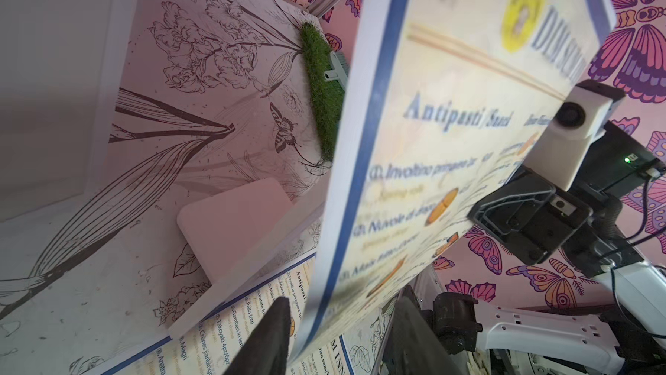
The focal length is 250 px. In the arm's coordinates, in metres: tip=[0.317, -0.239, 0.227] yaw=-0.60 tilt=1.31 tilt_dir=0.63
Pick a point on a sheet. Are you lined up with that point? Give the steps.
Sheet: at (443, 106)
Spot straight below the gripper: (135, 349)
Offset right in the image: about -0.039 m (measured in the arm's xy plane; from this camera angle, the point appears right of the landing spot)
Offset up in the image: about 0.028 m
Image right, in the arm's axes = (cos(yaw), sin(yaw)) = (cos(-0.60), sin(-0.60)) = (0.825, -0.565)
Image up, in the arm's axes = (-sin(yaw), cos(yaw)) = (0.565, 0.825)
Move = offset right * image right + offset up * image up = -0.039 * (0.825, -0.565) + 0.028 * (0.565, 0.825) = (-0.016, 0.045) m
New position = tip + move = (0.317, -0.239) + (-0.016, 0.045) = (0.301, -0.194) m
Length of the move = sqrt((-0.016)^2 + 0.045^2) = 0.048 m
Lined up (within 0.02 m)? 0.048 >= 0.02, so no
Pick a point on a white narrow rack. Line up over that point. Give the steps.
White narrow rack: at (232, 222)
Spot straight below the gripper: (135, 349)
Offset right in the image: about 0.043 m
Offset up in the image: about 0.120 m
Image right, in the arm's axes = (cos(yaw), sin(yaw)) = (cos(-0.60), sin(-0.60)) = (0.825, -0.565)
Image up, in the arm's axes = (-sin(yaw), cos(yaw)) = (0.565, 0.825)
Move = offset right * image right + offset up * image up = 0.043 * (0.825, -0.565) + 0.120 * (0.565, 0.825) = (0.103, 0.075) m
New position = tip + move = (0.317, -0.239) + (0.103, 0.075) = (0.420, -0.164) m
Length of the move = sqrt(0.103^2 + 0.075^2) = 0.127 m
Lined up before the move (within 0.02 m)? 0.127 >= 0.02, so no
